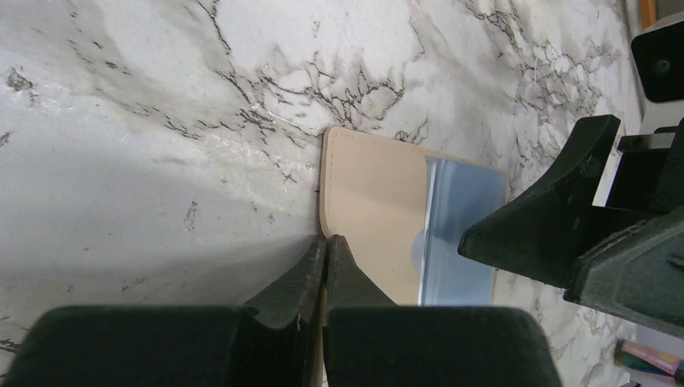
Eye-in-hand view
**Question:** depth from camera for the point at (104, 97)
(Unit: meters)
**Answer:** 0.101 m

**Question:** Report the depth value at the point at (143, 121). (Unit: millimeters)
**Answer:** 108 mm

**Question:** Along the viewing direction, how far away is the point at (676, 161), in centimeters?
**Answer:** 17.0 cm

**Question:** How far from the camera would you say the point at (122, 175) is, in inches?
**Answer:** 4.1 in

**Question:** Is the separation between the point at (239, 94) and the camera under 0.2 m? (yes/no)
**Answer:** yes

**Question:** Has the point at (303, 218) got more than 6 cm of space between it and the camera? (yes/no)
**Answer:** yes

